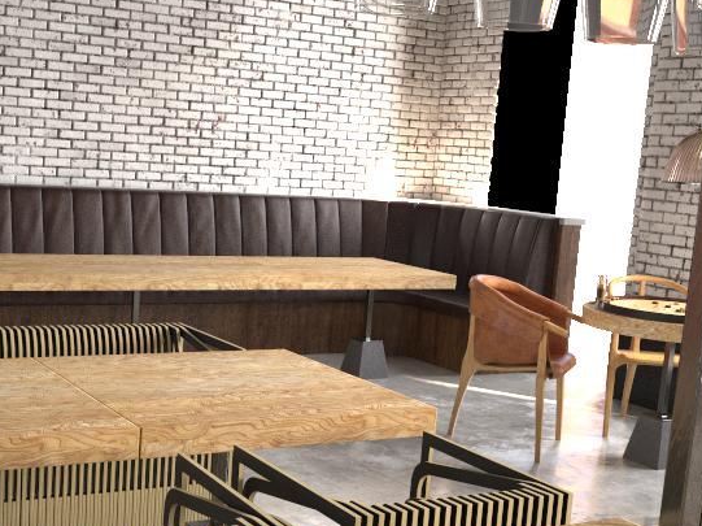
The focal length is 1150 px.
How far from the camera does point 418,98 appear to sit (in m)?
10.0

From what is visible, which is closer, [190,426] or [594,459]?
[190,426]

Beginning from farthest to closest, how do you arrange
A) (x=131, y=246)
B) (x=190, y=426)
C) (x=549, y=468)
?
(x=131, y=246) > (x=549, y=468) > (x=190, y=426)

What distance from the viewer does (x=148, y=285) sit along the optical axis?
6491mm

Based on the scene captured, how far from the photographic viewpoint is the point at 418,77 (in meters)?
9.98

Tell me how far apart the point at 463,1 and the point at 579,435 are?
14.8 ft

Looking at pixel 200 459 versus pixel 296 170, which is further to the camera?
pixel 296 170

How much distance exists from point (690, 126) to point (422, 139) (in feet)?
10.2

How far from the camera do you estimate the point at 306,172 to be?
31.2 feet

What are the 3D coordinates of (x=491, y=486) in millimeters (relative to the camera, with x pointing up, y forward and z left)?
(-607, 3124, -380)

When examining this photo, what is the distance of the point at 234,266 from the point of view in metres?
7.22

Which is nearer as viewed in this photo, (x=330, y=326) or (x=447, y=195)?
(x=330, y=326)

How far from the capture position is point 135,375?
12.3 ft

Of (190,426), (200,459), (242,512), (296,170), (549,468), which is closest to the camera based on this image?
(242,512)

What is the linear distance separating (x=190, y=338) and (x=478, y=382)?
350 centimetres

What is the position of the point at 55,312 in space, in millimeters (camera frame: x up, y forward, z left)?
(-323, 7477, 1950)

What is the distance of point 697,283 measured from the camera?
5.20 ft

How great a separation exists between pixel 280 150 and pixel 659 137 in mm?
3108

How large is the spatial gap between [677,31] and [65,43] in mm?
7494

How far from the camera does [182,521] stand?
2.98m

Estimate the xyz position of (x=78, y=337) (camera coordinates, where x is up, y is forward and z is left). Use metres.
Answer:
(-0.31, 4.75, 1.14)

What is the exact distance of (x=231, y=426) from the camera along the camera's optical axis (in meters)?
3.23

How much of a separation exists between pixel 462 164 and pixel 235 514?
7.49m
